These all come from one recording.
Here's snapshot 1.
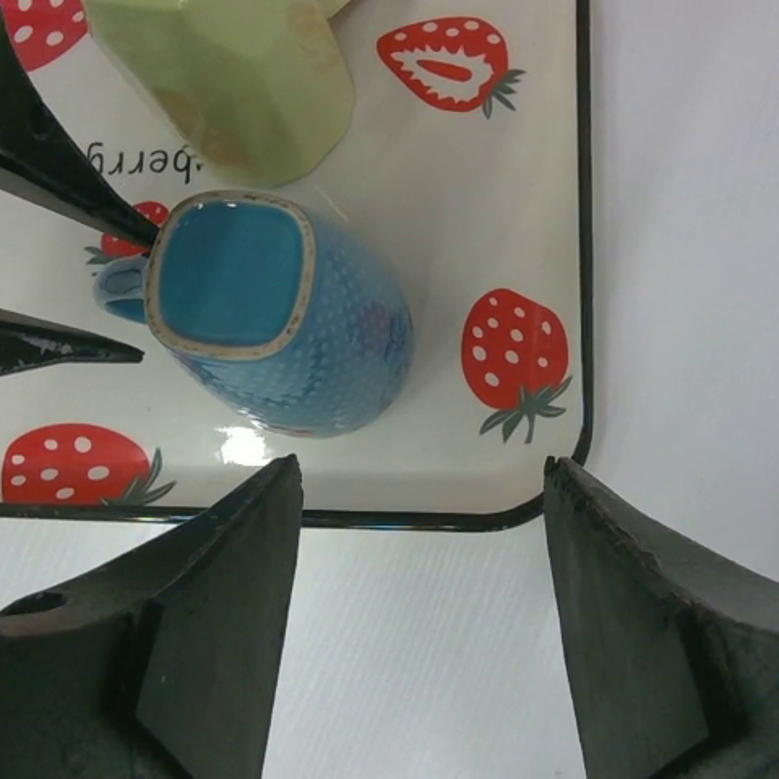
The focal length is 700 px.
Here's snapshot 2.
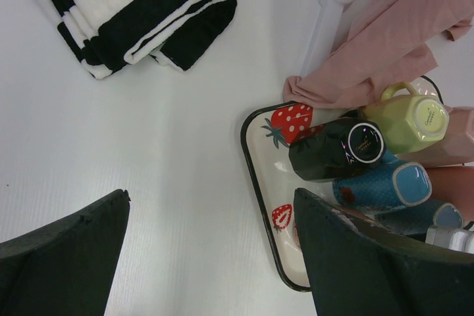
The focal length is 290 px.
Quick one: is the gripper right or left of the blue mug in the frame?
left
